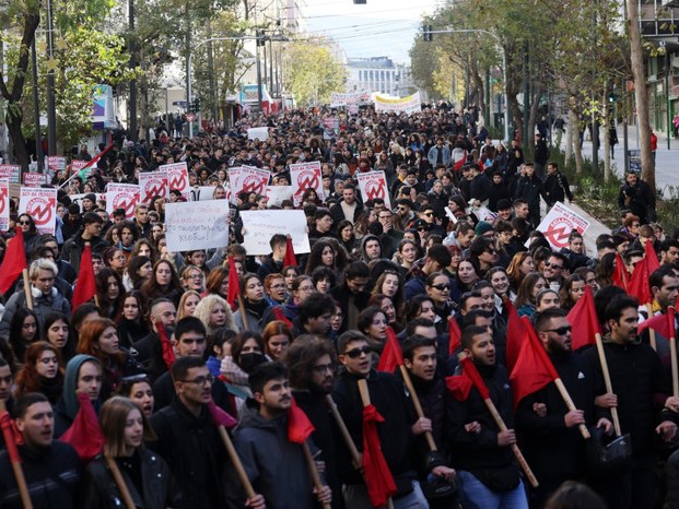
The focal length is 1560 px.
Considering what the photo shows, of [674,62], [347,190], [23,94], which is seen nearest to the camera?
[347,190]

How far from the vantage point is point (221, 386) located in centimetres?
786

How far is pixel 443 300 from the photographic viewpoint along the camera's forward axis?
10.9m

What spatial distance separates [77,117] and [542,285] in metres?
29.5

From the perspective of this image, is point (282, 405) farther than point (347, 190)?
No

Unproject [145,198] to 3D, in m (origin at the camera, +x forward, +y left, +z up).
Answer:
(22.39, 2.79, 0.81)

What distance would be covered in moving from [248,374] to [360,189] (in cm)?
1519

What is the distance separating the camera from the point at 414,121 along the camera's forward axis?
60.3 meters

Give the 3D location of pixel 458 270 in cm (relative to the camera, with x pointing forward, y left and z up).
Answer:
(1236, -94, -13)

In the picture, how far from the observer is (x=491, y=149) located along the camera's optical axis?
31.6 meters

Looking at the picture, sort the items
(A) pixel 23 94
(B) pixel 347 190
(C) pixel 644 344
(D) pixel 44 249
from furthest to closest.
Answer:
(A) pixel 23 94 > (B) pixel 347 190 > (D) pixel 44 249 > (C) pixel 644 344

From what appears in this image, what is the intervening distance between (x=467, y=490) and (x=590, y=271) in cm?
479

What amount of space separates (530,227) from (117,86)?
133 feet

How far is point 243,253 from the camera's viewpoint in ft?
44.1

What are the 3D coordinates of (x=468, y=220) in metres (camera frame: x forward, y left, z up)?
(17.51, -1.45, 0.39)

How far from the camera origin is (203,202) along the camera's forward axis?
51.3 feet

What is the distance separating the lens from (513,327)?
9.25m

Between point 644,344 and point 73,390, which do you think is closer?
point 73,390

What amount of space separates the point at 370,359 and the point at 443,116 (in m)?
58.3

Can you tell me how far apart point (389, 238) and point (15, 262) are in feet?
15.5

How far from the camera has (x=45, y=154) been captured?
161ft

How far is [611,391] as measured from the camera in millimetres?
8521

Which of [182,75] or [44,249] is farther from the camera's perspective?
[182,75]
